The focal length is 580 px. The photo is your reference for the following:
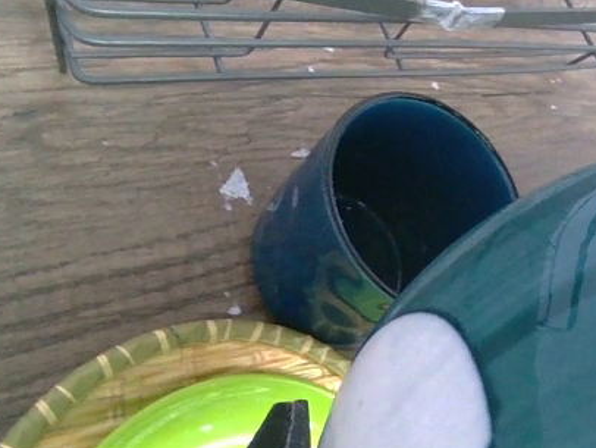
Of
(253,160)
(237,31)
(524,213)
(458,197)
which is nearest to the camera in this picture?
(524,213)

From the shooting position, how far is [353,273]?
0.19m

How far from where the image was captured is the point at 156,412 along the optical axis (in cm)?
19.5

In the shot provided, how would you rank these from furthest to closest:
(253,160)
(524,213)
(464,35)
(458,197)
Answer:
(464,35)
(253,160)
(458,197)
(524,213)

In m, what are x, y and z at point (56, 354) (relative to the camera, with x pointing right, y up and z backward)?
(-0.088, -0.048, -0.216)

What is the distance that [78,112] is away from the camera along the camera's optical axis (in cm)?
25.3

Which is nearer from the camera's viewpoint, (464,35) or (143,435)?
(143,435)

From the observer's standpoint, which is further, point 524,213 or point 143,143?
point 143,143

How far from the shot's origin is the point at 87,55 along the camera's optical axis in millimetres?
233

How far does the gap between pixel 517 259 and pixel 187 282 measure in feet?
0.63

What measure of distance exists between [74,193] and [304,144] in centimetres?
11.5

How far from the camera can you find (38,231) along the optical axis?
0.23 metres

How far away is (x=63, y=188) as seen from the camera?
0.24 m

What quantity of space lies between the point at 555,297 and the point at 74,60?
0.24 m

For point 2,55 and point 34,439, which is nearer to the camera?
point 34,439

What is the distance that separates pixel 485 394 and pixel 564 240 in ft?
0.07

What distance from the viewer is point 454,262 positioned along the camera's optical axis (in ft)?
0.27

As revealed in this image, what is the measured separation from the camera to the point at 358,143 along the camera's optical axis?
0.783 ft

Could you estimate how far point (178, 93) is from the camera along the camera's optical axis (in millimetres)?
277

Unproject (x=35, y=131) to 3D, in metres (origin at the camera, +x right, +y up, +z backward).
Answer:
(-0.107, 0.038, -0.243)

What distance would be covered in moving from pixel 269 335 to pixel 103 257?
0.07 meters

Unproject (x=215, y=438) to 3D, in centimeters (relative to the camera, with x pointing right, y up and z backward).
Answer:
(-2.9, -7.6, -20.5)
